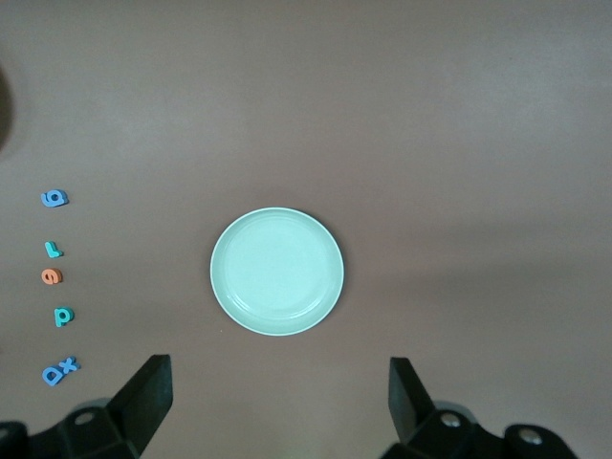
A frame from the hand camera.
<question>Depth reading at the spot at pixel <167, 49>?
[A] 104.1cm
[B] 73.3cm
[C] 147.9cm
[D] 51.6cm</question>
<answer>[D] 51.6cm</answer>
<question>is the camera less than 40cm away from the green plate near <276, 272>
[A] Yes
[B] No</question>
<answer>[B] No</answer>
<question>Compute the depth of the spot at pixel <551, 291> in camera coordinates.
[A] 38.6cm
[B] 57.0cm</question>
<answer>[B] 57.0cm</answer>
